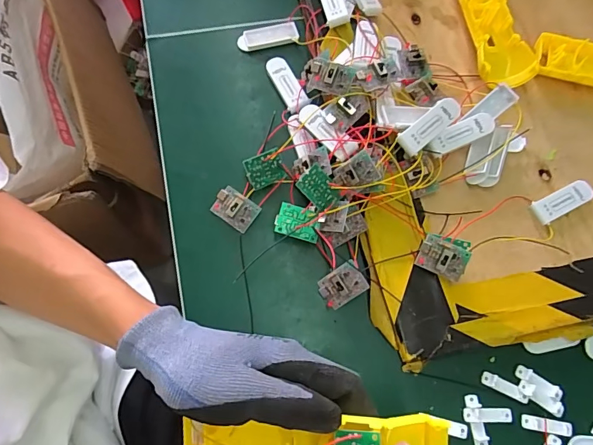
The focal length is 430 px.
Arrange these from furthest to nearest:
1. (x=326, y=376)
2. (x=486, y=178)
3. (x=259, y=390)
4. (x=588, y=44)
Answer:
(x=588, y=44), (x=486, y=178), (x=326, y=376), (x=259, y=390)

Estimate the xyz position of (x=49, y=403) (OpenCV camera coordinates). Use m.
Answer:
(-0.196, 0.144, 0.344)

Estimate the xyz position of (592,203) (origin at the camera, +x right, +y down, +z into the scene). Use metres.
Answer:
(0.249, -0.016, 0.364)

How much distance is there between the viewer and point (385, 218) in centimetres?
35.0

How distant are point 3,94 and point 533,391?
2.354ft

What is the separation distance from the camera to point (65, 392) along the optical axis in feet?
1.154

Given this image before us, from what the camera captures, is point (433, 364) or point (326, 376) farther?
point (433, 364)

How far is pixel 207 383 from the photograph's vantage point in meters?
0.242

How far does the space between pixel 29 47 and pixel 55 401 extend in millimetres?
589

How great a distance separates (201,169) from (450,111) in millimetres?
213

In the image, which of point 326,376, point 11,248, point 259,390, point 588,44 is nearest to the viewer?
point 259,390

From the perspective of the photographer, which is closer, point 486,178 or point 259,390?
point 259,390

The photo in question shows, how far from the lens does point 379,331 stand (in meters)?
0.337

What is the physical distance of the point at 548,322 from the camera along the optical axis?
0.331 meters

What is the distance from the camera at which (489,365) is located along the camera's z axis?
1.096 ft

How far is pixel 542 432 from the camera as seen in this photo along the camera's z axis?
0.318m

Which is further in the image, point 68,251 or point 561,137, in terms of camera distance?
point 561,137

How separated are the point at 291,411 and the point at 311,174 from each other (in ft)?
0.581

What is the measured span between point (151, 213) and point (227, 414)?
857mm

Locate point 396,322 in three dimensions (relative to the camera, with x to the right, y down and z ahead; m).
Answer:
(0.076, 0.076, 0.330)

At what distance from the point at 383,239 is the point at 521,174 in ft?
0.441

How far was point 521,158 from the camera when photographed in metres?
0.375

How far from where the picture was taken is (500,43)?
0.398 meters
